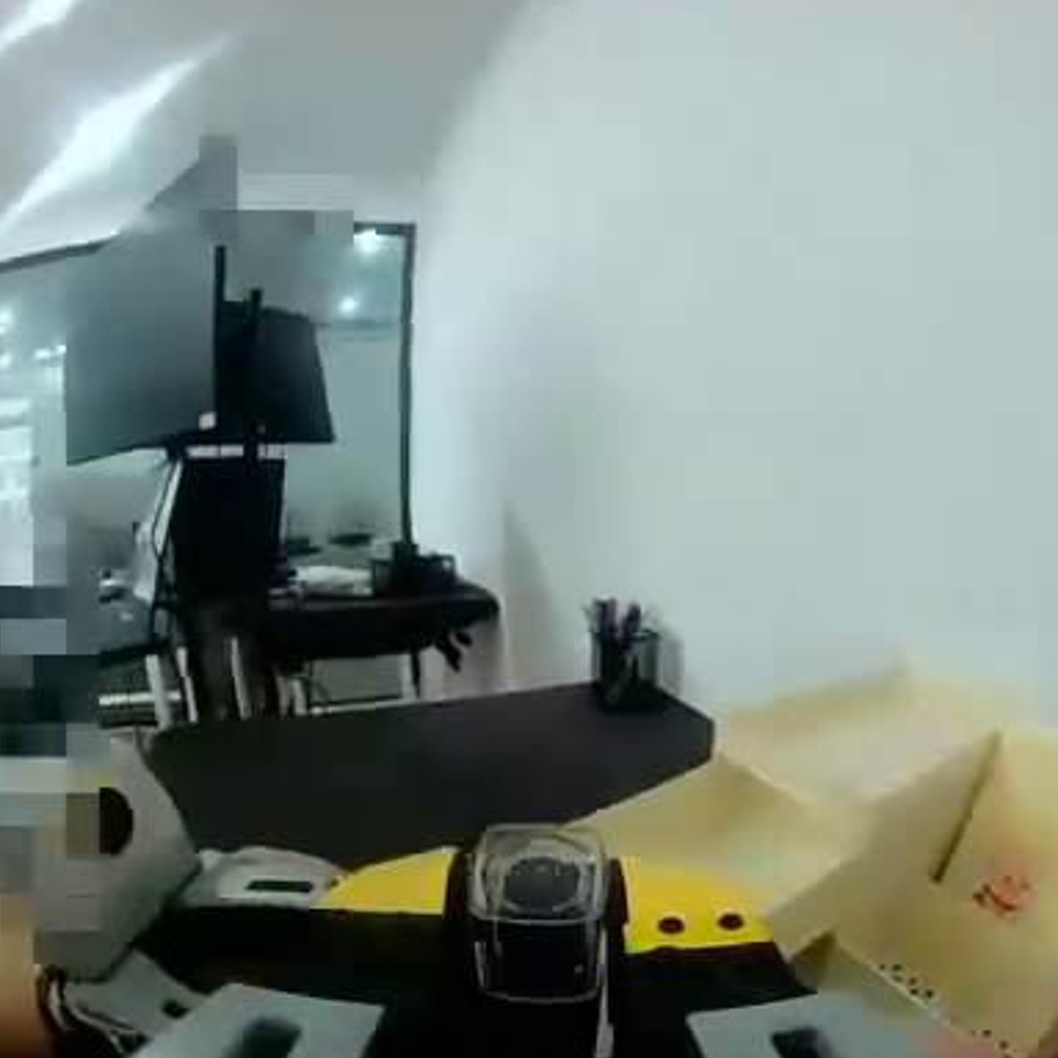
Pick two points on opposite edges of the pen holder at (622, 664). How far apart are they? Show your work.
Real size ≈ 9.0 cm
Edges: (591, 672), (657, 669)
Size in the image = sqrt((657 - 591)^2 + (672 - 669)^2) = 66 px
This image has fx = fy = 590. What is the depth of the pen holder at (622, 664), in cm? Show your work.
Distance = focal length * real size / size in the image = 590 * 9.0 / 66 = 80.5 cm
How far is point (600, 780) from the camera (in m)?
0.562
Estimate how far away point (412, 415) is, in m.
2.532
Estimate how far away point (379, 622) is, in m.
1.396
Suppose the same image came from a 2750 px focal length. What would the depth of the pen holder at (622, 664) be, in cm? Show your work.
Distance = focal length * real size / size in the image = 2750 * 9.0 / 66 = 375.0 cm
